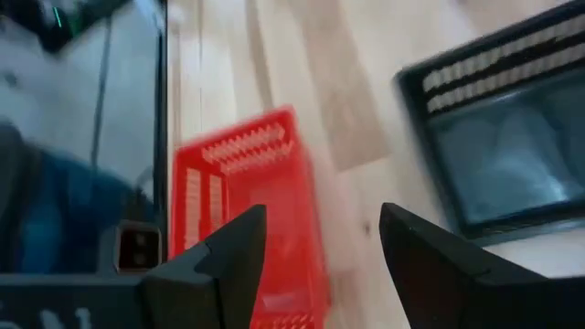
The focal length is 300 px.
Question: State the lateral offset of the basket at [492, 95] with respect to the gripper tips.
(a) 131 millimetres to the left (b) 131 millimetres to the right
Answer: (b)

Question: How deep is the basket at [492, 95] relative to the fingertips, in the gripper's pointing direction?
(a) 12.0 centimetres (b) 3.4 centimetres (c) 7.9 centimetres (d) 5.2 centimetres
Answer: (a)

